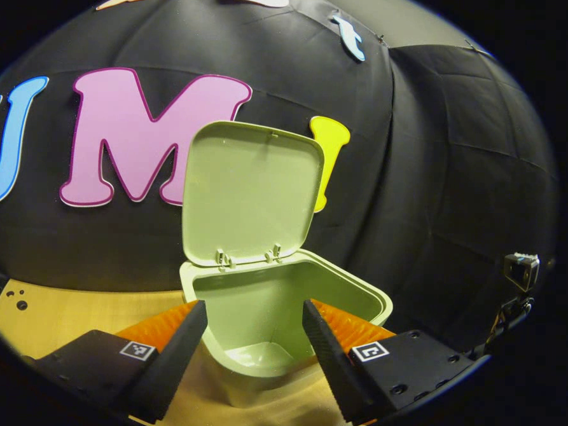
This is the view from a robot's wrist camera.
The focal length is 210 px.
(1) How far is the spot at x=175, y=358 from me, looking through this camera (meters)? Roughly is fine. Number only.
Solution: 0.07
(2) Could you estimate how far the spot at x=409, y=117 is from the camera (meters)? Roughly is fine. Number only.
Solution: 0.62
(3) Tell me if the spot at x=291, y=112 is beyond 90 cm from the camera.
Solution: No.
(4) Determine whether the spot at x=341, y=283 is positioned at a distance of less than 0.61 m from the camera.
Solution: Yes.
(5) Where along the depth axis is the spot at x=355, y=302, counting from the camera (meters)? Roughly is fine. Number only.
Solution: 0.24
